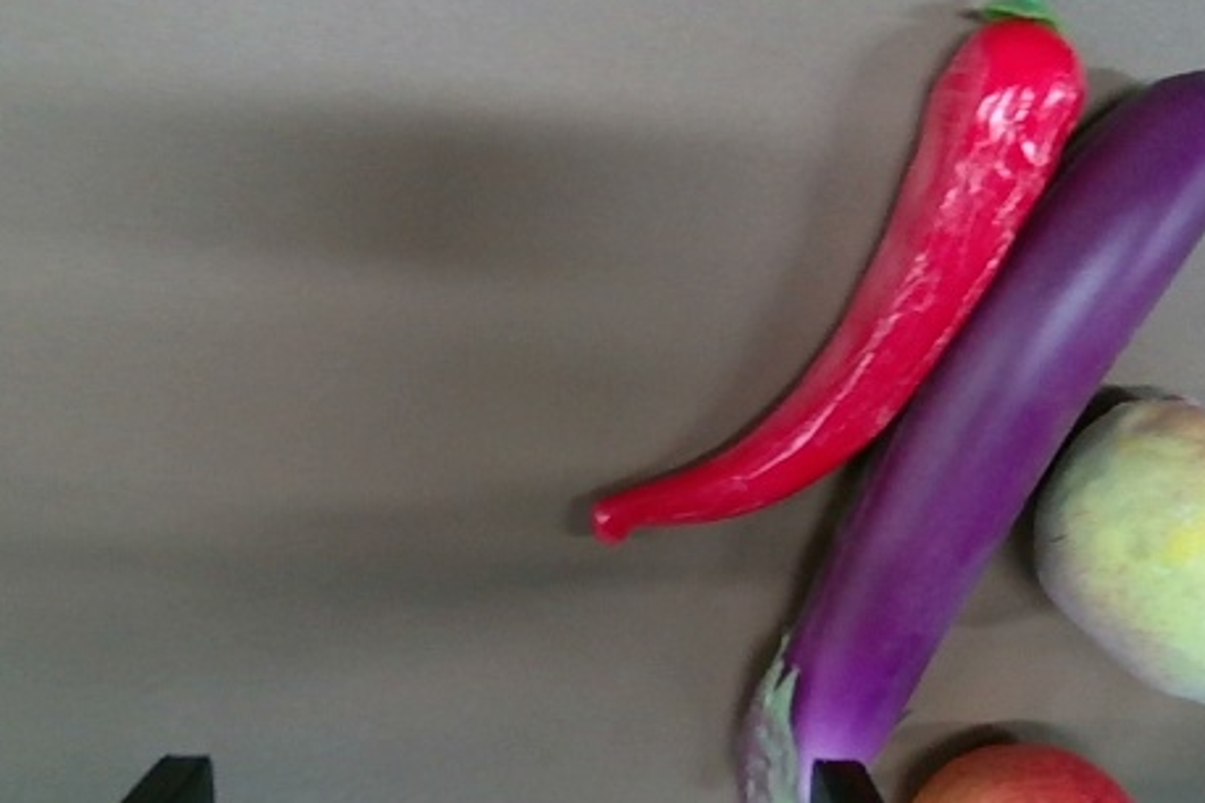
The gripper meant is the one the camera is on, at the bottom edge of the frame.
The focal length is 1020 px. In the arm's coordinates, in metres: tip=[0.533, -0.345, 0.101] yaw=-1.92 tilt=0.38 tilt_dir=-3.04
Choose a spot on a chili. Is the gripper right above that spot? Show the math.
Chili: at (861, 319)
Where the gripper would land: (465, 477)
Gap right in the image ≈ 0.096 m
Gap up in the image ≈ 0.038 m
Image right, in the arm's axes = (cos(yaw), sin(yaw)) = (cos(-1.92), sin(-1.92)) = (-0.342, -0.940)
Image up, in the arm's axes = (-sin(yaw), cos(yaw)) = (0.940, -0.342)
Move = gap right · image right + gap up · image up = 0.096 · (-0.342, -0.940) + 0.038 · (0.940, -0.342) = (0.003, -0.103) m
Target = tip + move = (0.533, -0.345) + (0.003, -0.103) = (0.536, -0.448) m
Distance to move = √(0.003² + (-0.103)²) = 0.103 m
Lined up (within 0.02 m)? 0.103 ≥ 0.02, so no
